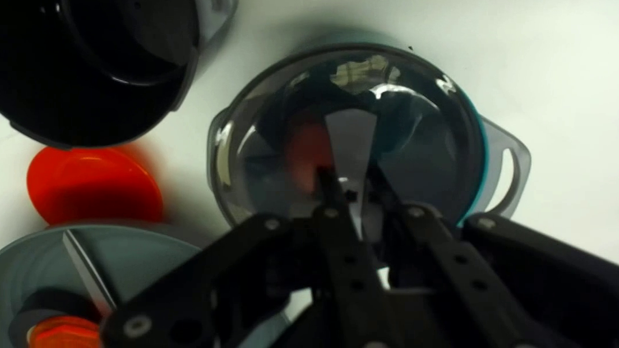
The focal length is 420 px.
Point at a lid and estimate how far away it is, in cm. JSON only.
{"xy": [354, 104], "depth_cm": 16.8}
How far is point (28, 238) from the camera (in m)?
0.268
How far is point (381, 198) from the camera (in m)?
0.141
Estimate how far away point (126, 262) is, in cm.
31.2
